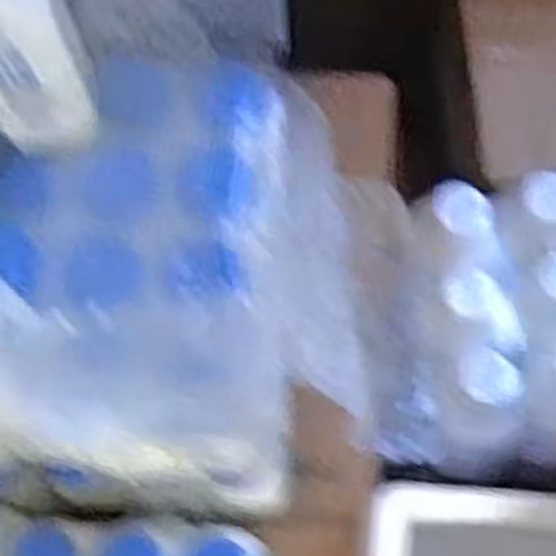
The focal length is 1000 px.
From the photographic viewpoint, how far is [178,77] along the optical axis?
19.81 inches

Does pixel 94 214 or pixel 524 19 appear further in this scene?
pixel 524 19

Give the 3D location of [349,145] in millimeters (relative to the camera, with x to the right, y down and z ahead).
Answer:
(60, -111, 830)

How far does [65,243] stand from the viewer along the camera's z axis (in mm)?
487

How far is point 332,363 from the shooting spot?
1.746ft

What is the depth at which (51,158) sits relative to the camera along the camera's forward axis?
1.645 feet

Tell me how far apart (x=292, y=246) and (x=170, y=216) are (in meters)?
0.064

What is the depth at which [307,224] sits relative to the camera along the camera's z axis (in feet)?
1.744

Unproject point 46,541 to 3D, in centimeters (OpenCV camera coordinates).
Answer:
(-13.4, 15.3, 58.5)

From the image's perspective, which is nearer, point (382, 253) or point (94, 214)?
point (94, 214)

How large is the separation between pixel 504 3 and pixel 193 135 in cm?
43.7

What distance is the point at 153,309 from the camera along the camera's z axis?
1.596 feet

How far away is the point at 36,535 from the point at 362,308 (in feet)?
0.764

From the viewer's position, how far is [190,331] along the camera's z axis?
0.491 m

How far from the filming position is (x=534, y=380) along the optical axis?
2.272ft

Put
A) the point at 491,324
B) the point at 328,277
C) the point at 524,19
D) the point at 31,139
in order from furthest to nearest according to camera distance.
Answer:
the point at 524,19
the point at 491,324
the point at 328,277
the point at 31,139

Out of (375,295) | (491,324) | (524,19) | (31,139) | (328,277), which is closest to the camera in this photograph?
(31,139)

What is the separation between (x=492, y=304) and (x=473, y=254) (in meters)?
0.039

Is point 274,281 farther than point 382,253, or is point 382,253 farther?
point 382,253

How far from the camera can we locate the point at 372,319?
619 mm

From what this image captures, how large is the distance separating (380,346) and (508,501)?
0.120 metres

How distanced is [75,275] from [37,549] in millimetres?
188

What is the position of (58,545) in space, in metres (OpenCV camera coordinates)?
(-0.128, 0.156, 0.589)
